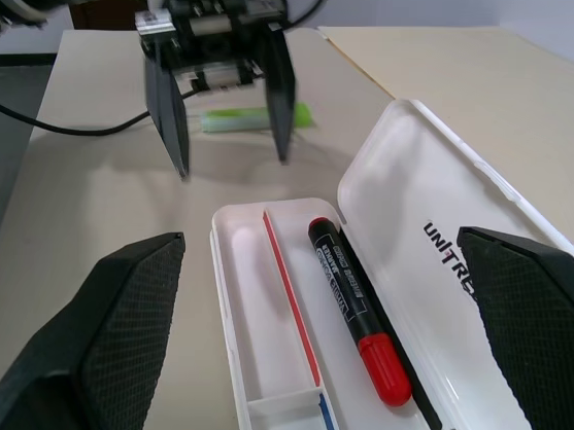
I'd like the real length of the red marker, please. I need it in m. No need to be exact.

0.12 m or so.

